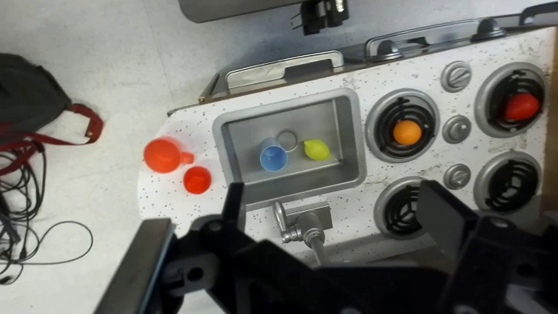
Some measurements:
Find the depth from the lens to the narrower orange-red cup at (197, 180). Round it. 53 centimeters
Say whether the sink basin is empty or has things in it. The sink basin has things in it.
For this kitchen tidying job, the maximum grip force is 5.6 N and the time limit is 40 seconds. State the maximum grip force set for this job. The maximum grip force is 5.6 N.
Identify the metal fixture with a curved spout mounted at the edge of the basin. It is a faucet.
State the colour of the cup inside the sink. The cup inside the sink is blue.
